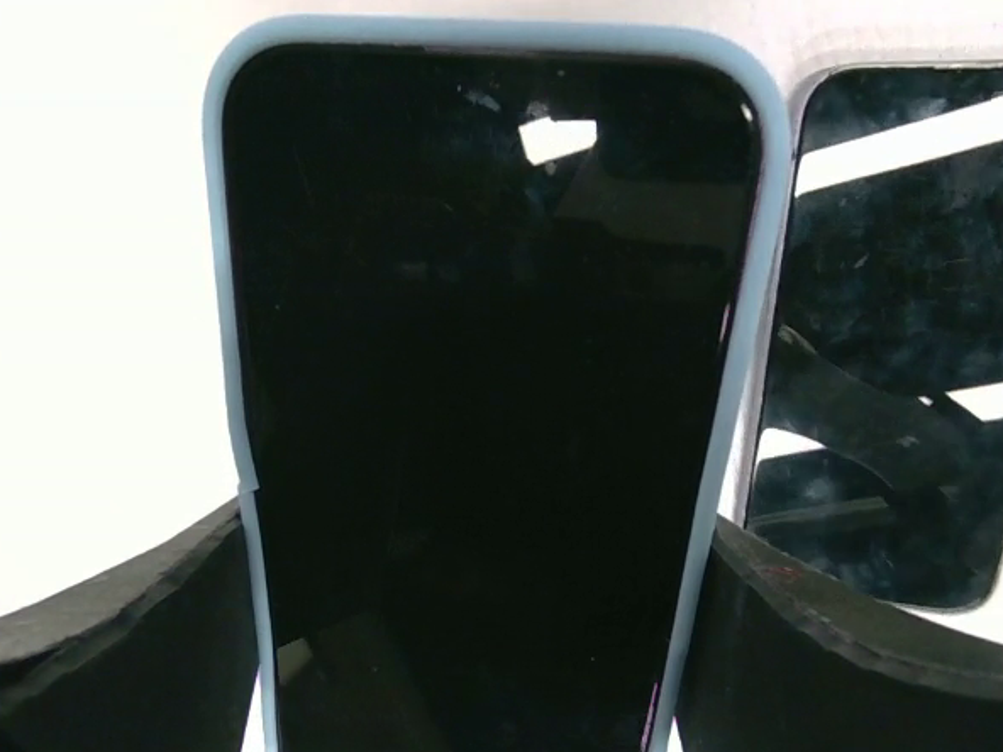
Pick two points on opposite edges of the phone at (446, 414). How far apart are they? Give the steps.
Physical span: about 7.2 cm
Opposite edges: (229, 414), (736, 414)
Span in pixels = 736 - 229 = 507 px
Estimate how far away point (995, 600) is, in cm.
21.1
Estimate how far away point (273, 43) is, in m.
0.089
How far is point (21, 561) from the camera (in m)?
0.306
